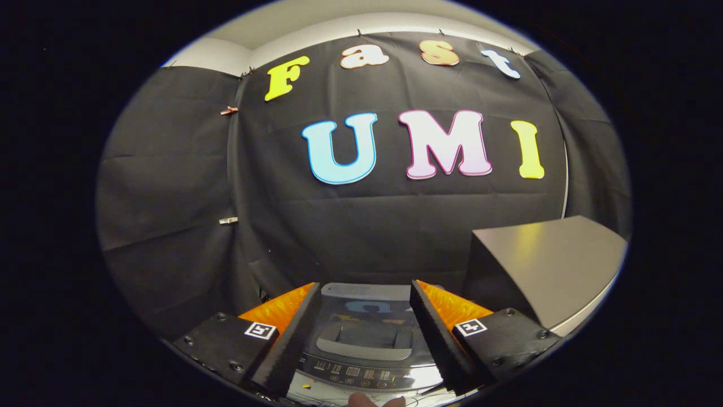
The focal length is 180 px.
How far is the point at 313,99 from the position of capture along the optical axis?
2.201ft

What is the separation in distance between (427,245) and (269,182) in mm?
770

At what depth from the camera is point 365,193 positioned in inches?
27.50

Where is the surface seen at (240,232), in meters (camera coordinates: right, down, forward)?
(-0.688, 0.129, 0.832)

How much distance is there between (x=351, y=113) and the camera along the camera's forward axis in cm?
65.5

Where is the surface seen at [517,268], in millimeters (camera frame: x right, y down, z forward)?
(189, 83, 163)

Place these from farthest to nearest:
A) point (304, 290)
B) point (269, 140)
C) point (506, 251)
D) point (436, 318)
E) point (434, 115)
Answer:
point (269, 140), point (434, 115), point (506, 251), point (304, 290), point (436, 318)

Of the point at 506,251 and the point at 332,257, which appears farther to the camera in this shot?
the point at 332,257

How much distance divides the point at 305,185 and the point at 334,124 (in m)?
0.321

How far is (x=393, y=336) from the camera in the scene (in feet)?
0.988

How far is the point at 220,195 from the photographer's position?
75.6cm

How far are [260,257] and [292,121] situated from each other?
2.702 feet

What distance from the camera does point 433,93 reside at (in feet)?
1.880

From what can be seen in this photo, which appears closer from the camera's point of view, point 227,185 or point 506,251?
point 506,251

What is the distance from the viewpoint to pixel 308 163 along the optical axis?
72.5 cm

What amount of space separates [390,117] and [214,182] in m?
0.933

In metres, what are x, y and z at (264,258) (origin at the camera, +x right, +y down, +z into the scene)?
(-0.566, 0.295, 0.878)

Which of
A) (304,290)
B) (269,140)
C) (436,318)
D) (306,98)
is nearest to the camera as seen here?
(436,318)

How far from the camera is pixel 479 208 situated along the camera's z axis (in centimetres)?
62.0

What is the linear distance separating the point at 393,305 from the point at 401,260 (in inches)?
14.31

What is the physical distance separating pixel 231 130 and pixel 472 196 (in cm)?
130.4

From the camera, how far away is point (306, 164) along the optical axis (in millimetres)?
727

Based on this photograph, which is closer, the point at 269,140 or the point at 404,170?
the point at 404,170
